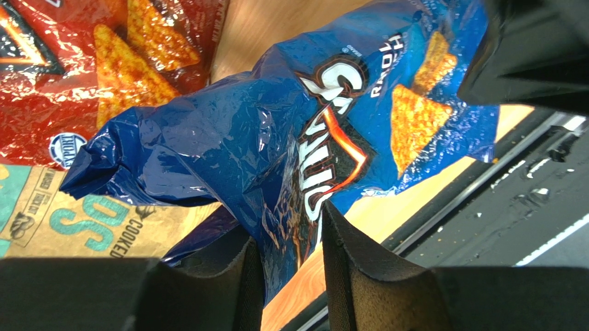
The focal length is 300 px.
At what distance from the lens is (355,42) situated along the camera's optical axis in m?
0.14

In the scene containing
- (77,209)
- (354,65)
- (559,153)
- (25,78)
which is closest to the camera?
(354,65)

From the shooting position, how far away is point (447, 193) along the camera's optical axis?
32.0 centimetres

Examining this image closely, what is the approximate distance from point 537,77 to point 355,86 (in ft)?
0.23

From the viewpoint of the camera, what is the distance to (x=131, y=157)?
98mm

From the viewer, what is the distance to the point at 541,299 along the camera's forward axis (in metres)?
0.03

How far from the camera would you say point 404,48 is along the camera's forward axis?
15.1 cm

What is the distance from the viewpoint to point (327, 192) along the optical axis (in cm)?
14.6

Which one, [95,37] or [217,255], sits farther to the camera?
[95,37]

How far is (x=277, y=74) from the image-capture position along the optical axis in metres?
0.12

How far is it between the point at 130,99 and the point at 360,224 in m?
0.25

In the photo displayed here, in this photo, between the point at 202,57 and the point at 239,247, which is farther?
the point at 202,57

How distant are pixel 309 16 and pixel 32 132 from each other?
20.8 cm

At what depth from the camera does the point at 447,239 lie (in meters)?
0.34

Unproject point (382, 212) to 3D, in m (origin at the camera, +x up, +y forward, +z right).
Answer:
(-0.048, 0.325, 0.091)

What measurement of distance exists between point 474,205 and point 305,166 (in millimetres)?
276

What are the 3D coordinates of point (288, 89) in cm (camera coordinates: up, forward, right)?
(3.0, 11.4, -0.4)
